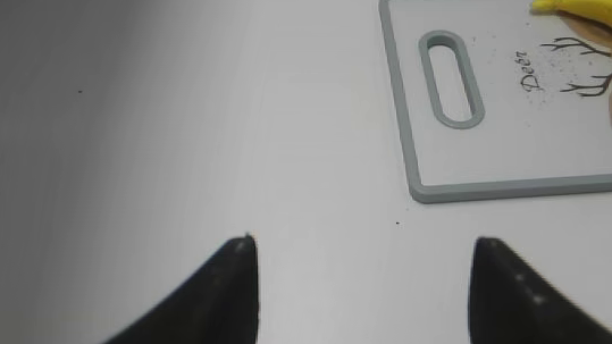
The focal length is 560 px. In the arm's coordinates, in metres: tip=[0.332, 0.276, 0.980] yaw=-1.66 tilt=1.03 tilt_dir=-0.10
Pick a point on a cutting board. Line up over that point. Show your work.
Cutting board: at (518, 102)
Going straight down, the gripper lands: below the image
Gap right in the image ≈ 0.129 m
Gap up in the image ≈ 0.243 m
Image right, in the arm's axes = (cos(yaw), sin(yaw)) = (cos(-1.66), sin(-1.66)) = (-0.089, -0.996)
Image up, in the arm's axes = (-sin(yaw), cos(yaw)) = (0.996, -0.089)
Move = gap right × image right + gap up × image up = 0.129 × (-0.089, -0.996) + 0.243 × (0.996, -0.089) = (0.231, -0.150) m
Target = tip + move = (0.332, 0.276) + (0.231, -0.150) = (0.563, 0.126) m
Length of the move = √(0.231² + (-0.150)²) = 0.275 m
Already lined up (within 0.02 m)? 0.275 ≥ 0.02, so no
